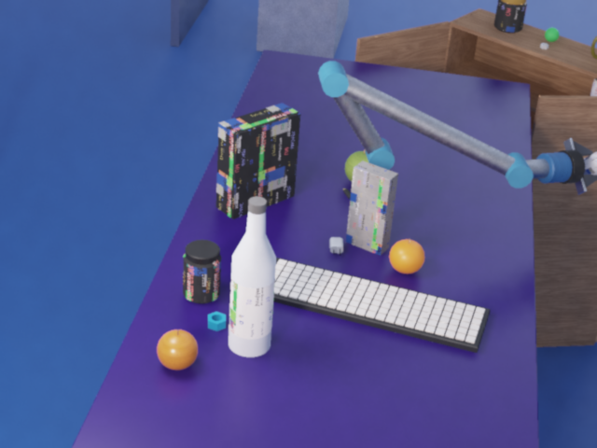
> What's the distance to the bottle at (252, 287) from the camera position in meters? Round it.
1.9
> how far away is the nut at (216, 321) from the camera in this shot
Measure in meters. Round it.
2.1
> Tell me how far into the scene the box at (371, 207) sits, measured from the camera. Measure in meters. Round it.
2.3
> What distance separates point (459, 346) from the camera in meters? Round it.
2.1
> Work out whether point (316, 118) or the jar at (201, 272) is the more distant one.
point (316, 118)
